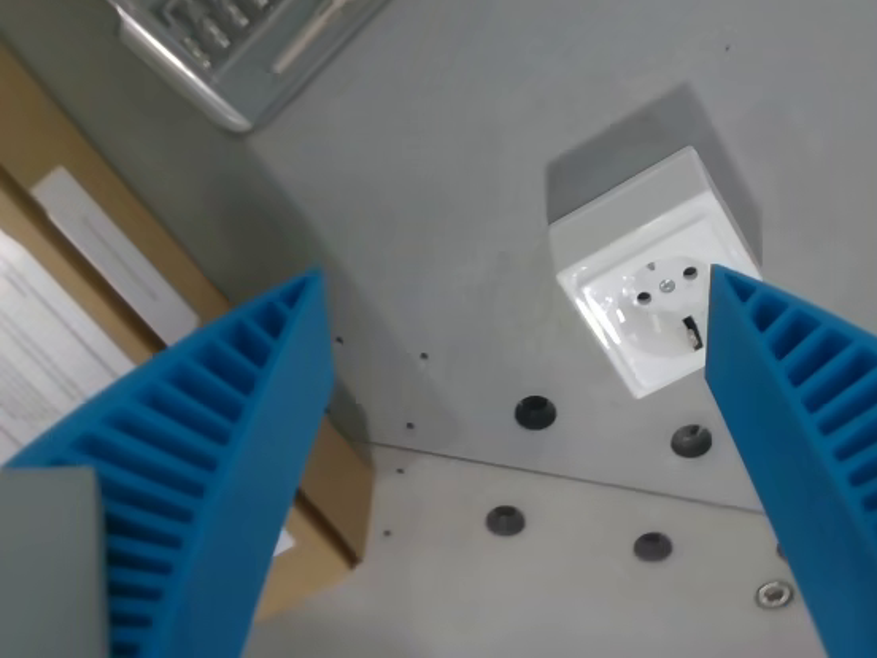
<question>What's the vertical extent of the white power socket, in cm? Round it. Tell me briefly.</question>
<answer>Its top is 5 centimeters up.</answer>
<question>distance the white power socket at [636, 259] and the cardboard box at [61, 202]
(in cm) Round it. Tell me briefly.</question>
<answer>20 centimeters or so.</answer>
